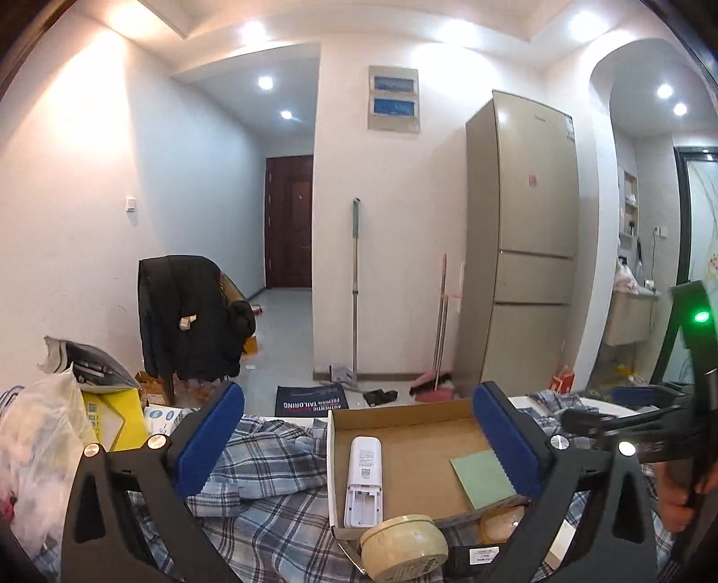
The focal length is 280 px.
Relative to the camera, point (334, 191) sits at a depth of 154.0cm.
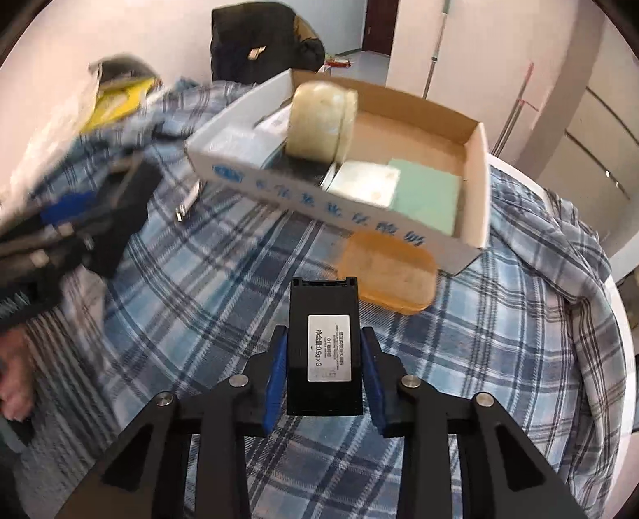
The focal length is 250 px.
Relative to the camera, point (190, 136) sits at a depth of 25.1cm.
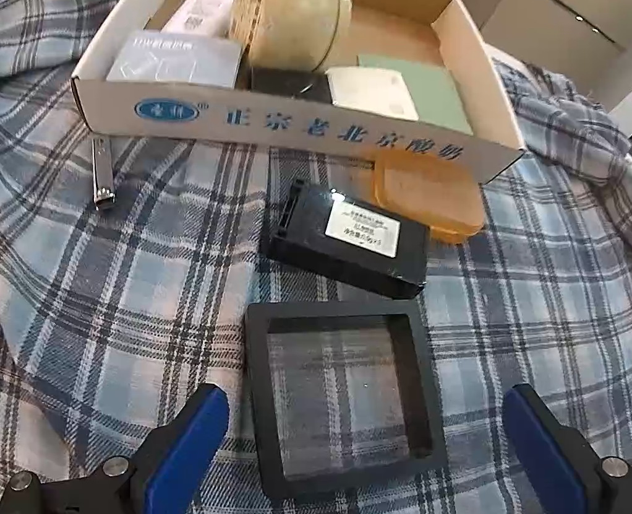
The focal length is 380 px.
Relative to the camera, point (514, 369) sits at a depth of 16.8cm.
